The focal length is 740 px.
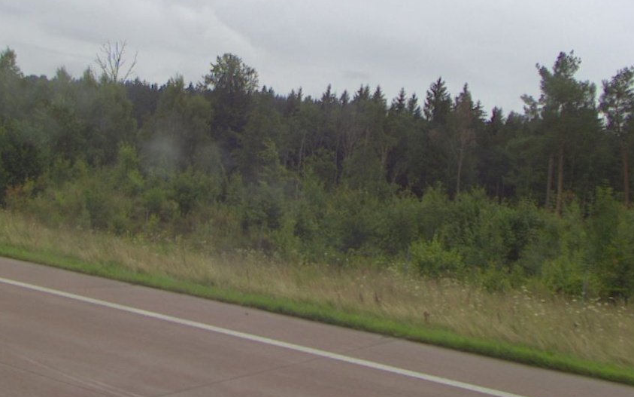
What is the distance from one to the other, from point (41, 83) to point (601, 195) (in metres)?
53.5

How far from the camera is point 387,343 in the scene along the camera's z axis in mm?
10928

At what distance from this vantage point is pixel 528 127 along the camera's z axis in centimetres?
8323

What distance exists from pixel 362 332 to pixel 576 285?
1664 cm

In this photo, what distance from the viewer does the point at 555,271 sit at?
89.4 feet

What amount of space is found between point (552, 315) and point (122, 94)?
62.6m

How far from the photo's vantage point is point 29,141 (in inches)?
1575

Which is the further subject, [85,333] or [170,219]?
[170,219]

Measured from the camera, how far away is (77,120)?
61647 millimetres

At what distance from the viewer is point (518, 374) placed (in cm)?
989

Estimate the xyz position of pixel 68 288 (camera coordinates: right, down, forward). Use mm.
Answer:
(-4049, 1417, 11671)

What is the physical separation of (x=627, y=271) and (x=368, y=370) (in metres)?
23.2

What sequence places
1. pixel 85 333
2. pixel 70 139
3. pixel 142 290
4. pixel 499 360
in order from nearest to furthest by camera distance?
pixel 85 333 → pixel 499 360 → pixel 142 290 → pixel 70 139

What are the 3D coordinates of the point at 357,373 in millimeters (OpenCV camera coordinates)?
(424, 1856, 8301)

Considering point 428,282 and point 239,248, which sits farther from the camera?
point 239,248

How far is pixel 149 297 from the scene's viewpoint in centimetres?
1217

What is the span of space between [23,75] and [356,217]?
49174mm

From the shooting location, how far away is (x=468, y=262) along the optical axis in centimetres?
3600

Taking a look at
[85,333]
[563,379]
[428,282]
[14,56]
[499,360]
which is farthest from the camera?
[14,56]

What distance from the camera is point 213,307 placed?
12.3 meters

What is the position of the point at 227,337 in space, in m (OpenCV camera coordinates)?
(-1.17, 1.71, 9.45)

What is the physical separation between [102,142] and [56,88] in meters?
7.12
